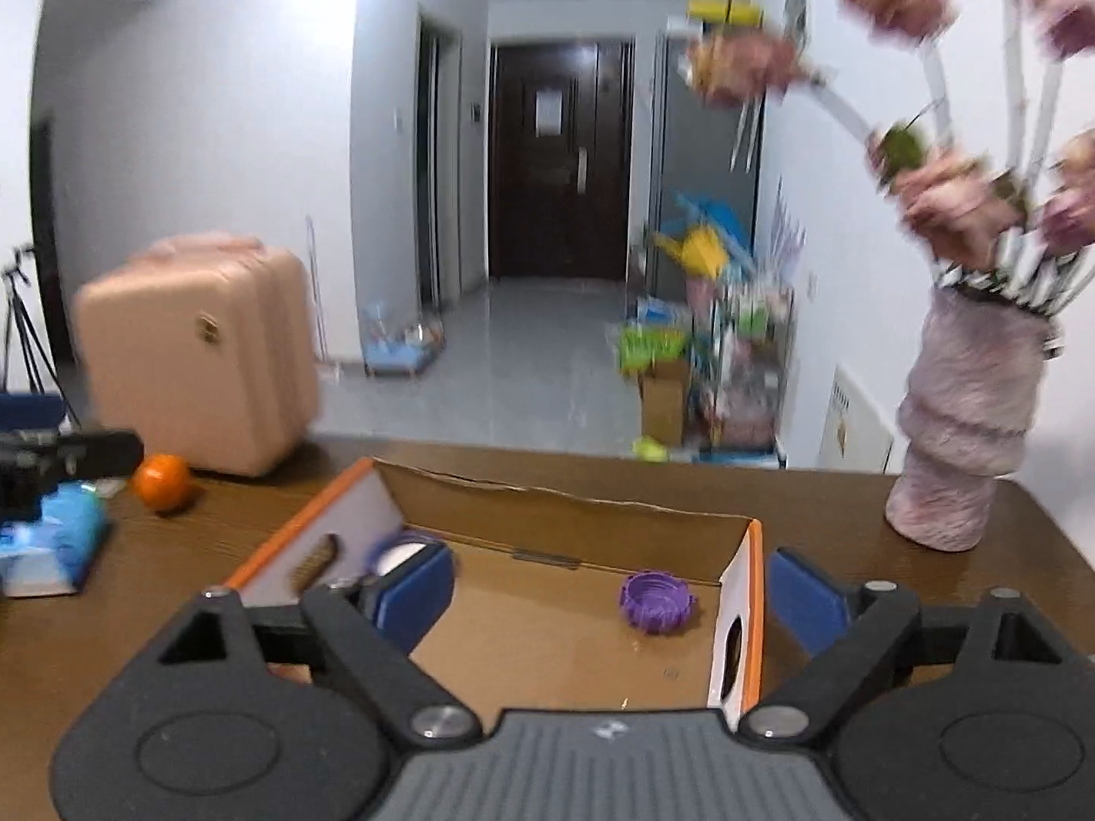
**Question:** Drag the pinkish textured vase horizontally toward the nearest side edge of the frame. Which of its sides is at the back, left or right?
**Answer:** left

**Question:** Between the pinkish textured vase and the orange fruit at [162, 481], which would min() with key set to pixel x return, the pinkish textured vase or the orange fruit at [162, 481]?
**Answer:** the orange fruit

**Question:** If one sentence says the orange fruit at [162, 481] is not left of centre and another says the orange fruit at [162, 481] is not right of centre, which sentence is correct, the first or the second?
**Answer:** the second

**Question:** Reading the photo row by row from the bottom, which of the pinkish textured vase or the purple notched cap at [656, 601] would you reach first?
**Answer:** the purple notched cap

**Question:** A caption banner slides in from one edge of the photo. From which edge, top or bottom, must it come to cover the pinkish textured vase before the purple notched cap at [656, 601]?
**Answer:** top

